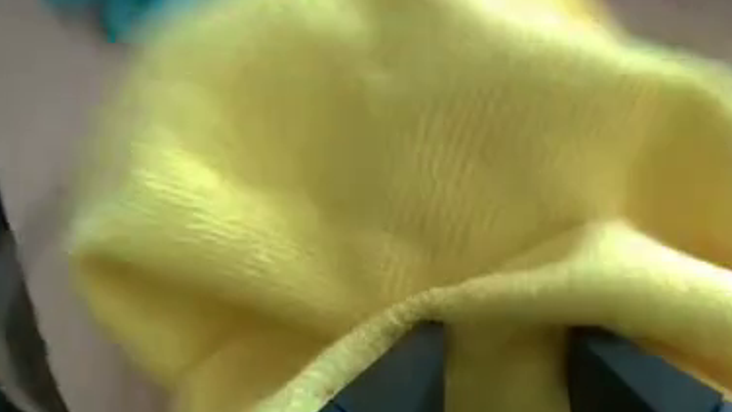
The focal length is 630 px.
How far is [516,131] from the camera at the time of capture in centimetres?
10.6

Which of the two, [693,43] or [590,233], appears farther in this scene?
[693,43]

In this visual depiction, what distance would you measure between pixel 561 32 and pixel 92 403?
0.214m

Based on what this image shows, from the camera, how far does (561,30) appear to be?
0.351 ft

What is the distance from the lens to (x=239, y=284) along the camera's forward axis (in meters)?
0.116

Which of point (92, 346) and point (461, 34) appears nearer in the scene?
point (461, 34)

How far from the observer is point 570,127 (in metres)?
0.104

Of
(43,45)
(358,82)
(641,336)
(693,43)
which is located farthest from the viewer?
(43,45)

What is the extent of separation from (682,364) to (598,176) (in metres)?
0.034

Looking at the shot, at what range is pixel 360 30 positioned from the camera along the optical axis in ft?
0.387

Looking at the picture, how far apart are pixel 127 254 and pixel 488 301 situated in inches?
2.60

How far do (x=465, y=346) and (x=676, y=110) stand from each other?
0.175 feet

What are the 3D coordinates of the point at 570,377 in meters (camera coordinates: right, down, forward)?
(0.033, 0.028, 0.098)

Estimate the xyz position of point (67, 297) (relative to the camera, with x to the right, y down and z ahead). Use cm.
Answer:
(-11.0, 3.5, 25.1)

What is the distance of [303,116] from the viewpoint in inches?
4.75

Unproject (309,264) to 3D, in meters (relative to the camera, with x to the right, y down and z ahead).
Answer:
(-0.010, 0.011, 0.116)

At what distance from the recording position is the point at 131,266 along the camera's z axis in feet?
0.400

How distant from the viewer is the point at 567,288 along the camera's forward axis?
0.093m

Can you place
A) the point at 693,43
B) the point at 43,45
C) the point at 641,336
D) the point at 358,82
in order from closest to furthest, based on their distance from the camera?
the point at 641,336
the point at 358,82
the point at 693,43
the point at 43,45

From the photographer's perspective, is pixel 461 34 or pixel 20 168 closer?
pixel 461 34

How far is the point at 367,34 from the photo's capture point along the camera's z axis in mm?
117

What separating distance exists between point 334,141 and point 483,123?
2.8 centimetres

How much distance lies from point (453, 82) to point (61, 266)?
19.8 centimetres
